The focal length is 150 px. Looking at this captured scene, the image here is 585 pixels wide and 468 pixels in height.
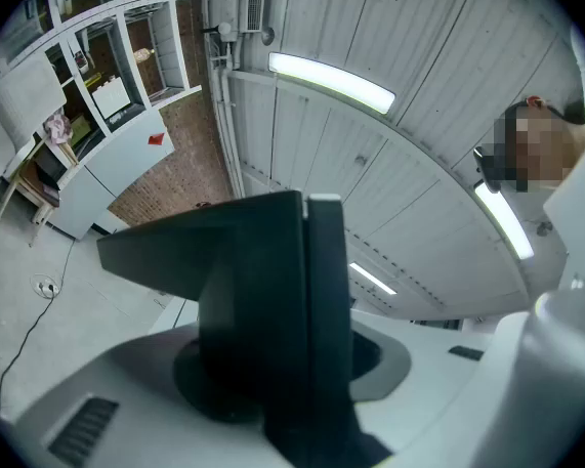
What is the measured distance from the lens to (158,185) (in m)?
1.983

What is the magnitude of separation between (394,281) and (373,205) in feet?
6.653

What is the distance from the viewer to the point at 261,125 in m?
2.252

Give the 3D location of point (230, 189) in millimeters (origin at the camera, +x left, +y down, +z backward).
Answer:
(1627, -1151, -3777)

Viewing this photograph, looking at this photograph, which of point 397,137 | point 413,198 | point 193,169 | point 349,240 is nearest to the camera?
point 397,137

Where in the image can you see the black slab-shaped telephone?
(269, 310)

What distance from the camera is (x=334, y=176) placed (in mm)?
2306

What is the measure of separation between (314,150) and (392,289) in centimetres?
357.9

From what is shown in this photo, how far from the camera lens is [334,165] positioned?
215.3cm

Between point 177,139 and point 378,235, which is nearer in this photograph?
point 177,139

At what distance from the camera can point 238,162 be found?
2866 mm

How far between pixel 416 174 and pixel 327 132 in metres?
1.240

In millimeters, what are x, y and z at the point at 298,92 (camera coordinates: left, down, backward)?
(-75, -1600, -1381)

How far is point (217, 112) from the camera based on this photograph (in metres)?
1.936

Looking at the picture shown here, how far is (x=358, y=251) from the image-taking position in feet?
10.389

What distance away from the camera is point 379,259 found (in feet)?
9.836

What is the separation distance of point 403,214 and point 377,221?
0.473 metres
